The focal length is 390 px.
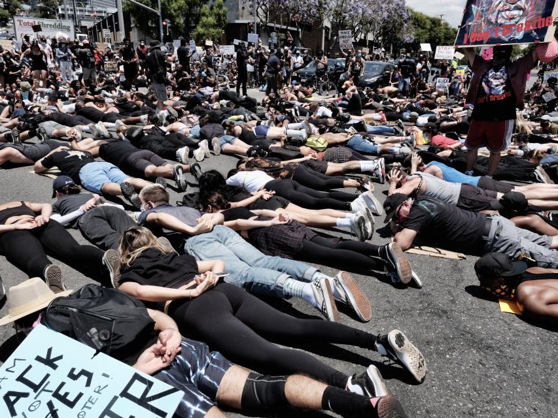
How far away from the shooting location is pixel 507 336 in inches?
127

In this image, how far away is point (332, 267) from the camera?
4.36m

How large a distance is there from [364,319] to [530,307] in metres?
1.41

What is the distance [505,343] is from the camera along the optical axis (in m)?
3.14

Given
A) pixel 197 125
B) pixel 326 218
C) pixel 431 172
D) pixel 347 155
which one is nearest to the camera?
pixel 326 218

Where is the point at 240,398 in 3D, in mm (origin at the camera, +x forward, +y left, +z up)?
(2368, 236, -1161)

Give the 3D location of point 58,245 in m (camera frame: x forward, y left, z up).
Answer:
(4.13, 2.34, -0.39)

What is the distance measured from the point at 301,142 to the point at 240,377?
21.3 feet

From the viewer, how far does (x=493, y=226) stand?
4213 millimetres

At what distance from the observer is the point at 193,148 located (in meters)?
8.02

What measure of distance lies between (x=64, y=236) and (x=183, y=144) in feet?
13.2

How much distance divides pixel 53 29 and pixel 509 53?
3193cm

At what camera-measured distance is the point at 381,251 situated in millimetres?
3880

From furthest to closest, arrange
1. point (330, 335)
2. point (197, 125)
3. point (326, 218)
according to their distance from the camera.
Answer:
point (197, 125)
point (326, 218)
point (330, 335)

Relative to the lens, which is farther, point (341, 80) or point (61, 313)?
point (341, 80)

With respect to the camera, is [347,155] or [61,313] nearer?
[61,313]

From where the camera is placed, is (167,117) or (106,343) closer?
(106,343)

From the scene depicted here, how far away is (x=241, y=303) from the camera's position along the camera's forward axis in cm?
292

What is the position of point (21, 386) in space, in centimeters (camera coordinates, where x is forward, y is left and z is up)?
(214, 141, -98)

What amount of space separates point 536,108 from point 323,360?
657 inches

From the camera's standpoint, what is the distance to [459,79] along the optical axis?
19.2 m

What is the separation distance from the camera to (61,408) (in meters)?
2.05

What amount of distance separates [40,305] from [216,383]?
129cm
